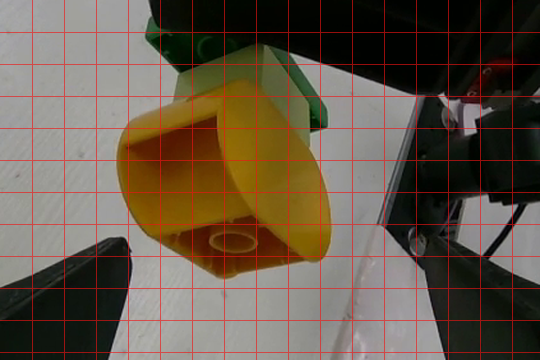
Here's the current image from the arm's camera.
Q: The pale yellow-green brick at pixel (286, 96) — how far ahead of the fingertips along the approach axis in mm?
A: 31 mm
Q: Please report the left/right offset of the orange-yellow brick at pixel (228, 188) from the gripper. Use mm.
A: 9 mm to the left
